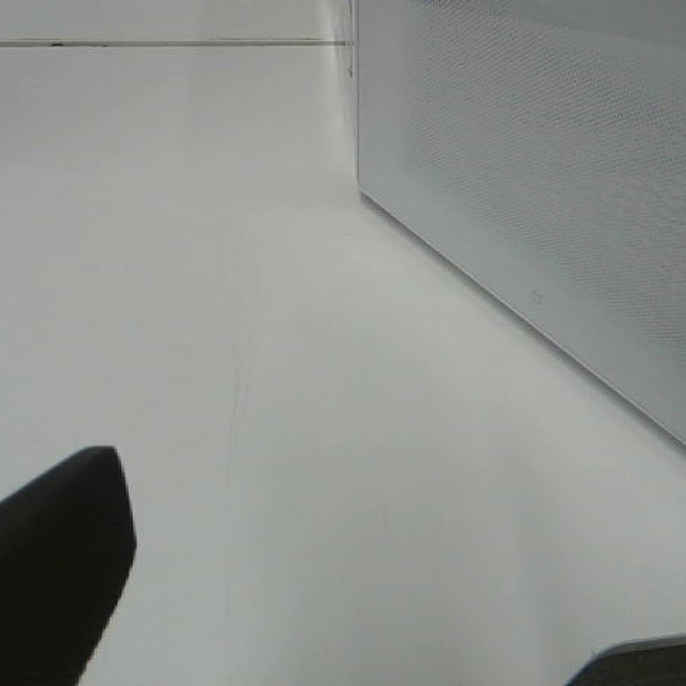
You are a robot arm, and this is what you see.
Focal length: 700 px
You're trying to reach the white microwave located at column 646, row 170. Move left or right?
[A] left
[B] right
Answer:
B
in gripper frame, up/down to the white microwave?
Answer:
Up 1.7 centimetres
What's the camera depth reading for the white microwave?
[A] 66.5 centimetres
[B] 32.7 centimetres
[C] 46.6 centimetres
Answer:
B
